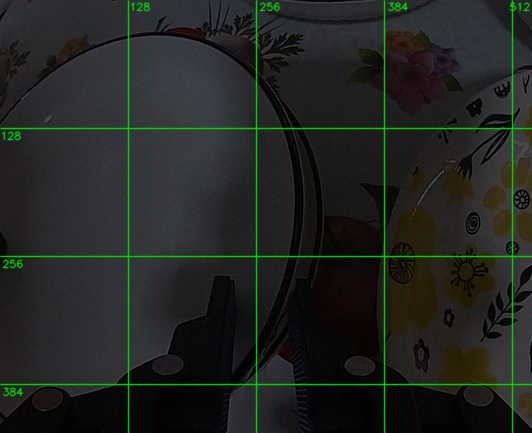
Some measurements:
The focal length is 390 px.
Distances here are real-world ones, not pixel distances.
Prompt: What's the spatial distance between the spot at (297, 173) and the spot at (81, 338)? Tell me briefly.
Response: It comes to 11.7 cm.

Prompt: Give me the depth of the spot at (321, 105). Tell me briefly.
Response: 19.1 cm from the camera.

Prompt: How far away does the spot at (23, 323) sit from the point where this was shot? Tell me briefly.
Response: 15.3 cm.

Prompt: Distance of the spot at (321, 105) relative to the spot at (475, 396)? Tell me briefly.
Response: I get 15.6 cm.

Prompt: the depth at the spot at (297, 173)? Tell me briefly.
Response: Close to 12.0 cm.

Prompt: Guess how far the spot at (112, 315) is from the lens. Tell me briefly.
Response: I'd estimate 15.6 cm.

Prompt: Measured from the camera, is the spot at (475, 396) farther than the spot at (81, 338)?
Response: no

